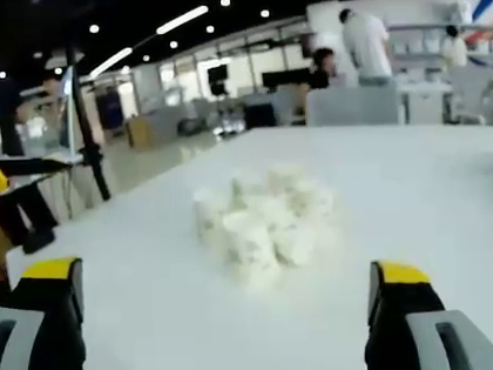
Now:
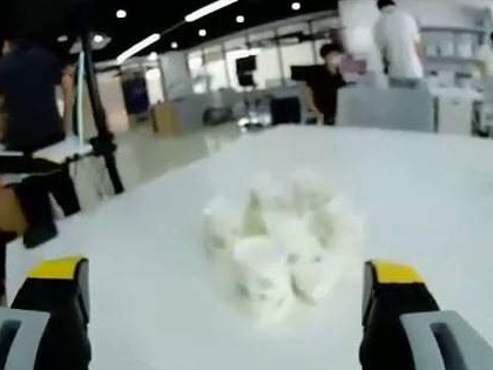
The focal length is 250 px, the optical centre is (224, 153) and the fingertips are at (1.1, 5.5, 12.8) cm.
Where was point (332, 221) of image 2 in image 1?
[305, 197]
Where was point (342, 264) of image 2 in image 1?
[316, 233]
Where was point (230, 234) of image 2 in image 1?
[218, 214]
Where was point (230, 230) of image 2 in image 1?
[217, 211]
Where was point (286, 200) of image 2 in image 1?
[264, 185]
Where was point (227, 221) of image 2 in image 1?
[214, 204]
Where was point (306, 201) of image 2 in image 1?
[282, 185]
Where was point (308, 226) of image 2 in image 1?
[284, 204]
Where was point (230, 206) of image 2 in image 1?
[216, 194]
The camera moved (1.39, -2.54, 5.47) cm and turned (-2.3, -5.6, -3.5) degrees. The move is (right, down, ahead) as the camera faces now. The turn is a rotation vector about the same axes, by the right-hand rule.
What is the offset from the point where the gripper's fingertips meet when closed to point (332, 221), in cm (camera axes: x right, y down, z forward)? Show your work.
In image 1: (305, 197)
Lens distortion: too large to triangulate
Depth by eye ≈ 27.2 cm
Right of the camera ≈ 13.0 cm
Down from the camera ≈ 8.2 cm
From the fingertips = (right, down, depth) − fingertips = (13.0, 8.2, 27.2) − (1.1, 5.5, 12.8) = (11.9, 2.7, 14.4) cm
Would closing now pinch that exact spot? no
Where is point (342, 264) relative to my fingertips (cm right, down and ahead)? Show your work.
In image 1: (316, 233)
Lens distortion: too large to triangulate
Depth by eye ≈ 26.1 cm
Right of the camera ≈ 14.5 cm
Down from the camera ≈ 13.8 cm
From the fingertips = (right, down, depth) − fingertips = (14.5, 13.8, 26.1) − (1.1, 5.5, 12.8) = (13.4, 8.3, 13.3) cm
Would closing now pinch that exact spot? no
